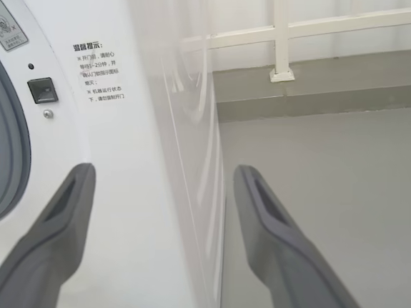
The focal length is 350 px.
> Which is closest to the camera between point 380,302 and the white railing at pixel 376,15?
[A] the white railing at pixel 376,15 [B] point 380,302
B
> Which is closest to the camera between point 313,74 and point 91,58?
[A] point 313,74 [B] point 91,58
B
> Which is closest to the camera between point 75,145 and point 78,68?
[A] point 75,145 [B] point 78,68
B
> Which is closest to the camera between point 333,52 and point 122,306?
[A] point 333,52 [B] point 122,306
B
